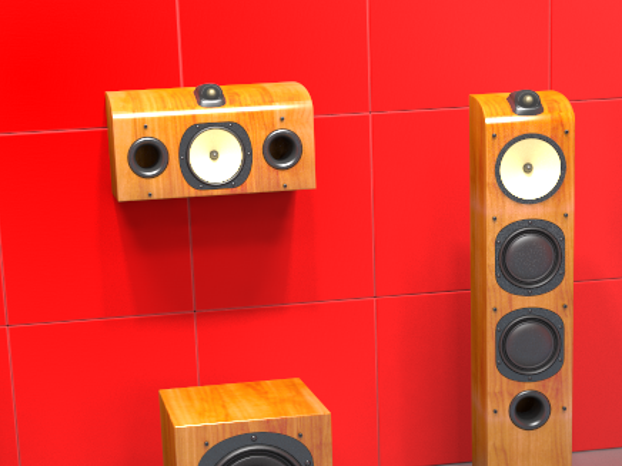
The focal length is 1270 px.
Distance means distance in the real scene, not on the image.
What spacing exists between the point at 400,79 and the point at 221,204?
58 centimetres

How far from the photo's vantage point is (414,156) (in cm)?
347

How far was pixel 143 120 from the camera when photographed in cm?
307

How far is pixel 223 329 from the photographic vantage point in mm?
3410

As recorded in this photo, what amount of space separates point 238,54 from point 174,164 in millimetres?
402

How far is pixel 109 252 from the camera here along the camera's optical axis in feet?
10.9

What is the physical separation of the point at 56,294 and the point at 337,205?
788 mm

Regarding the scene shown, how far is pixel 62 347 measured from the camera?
3.32 meters

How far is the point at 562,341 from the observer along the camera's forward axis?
3.04m

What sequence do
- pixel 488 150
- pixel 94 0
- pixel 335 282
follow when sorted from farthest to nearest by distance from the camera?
1. pixel 335 282
2. pixel 94 0
3. pixel 488 150

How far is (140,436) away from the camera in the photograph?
11.1 feet

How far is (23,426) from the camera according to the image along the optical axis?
332cm

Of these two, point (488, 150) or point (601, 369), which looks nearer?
point (488, 150)

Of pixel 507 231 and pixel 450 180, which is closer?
pixel 507 231

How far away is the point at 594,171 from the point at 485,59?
1.46 feet

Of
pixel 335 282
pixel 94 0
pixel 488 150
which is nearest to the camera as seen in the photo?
pixel 488 150

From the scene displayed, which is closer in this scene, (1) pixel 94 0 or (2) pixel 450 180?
(1) pixel 94 0

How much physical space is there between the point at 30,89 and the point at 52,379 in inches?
30.1

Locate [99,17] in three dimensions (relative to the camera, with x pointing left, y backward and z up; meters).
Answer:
(0.54, -3.24, 0.54)

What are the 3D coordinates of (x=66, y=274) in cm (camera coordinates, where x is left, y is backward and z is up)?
(64, -330, -11)

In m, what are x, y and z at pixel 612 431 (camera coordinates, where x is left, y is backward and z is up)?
(-0.87, -3.69, -0.58)

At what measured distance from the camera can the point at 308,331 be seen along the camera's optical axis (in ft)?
11.4

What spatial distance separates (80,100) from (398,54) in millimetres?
847
